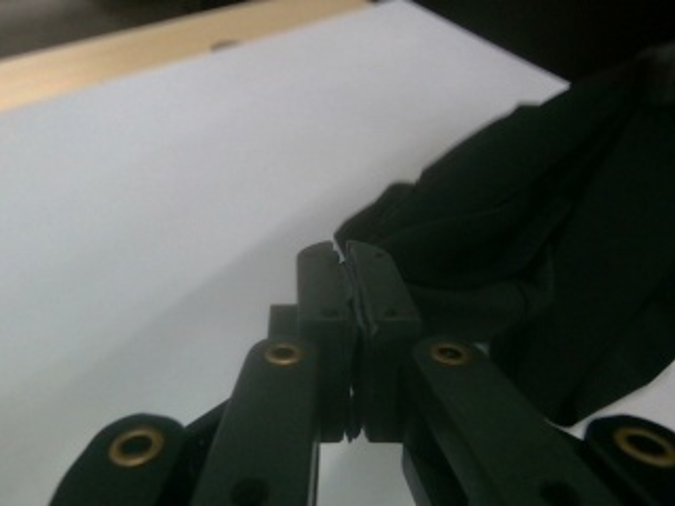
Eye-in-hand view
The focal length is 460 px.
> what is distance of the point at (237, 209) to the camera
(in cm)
28.8 cm
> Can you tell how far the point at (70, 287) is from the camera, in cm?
22.6 cm
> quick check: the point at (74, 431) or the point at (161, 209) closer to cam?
the point at (74, 431)
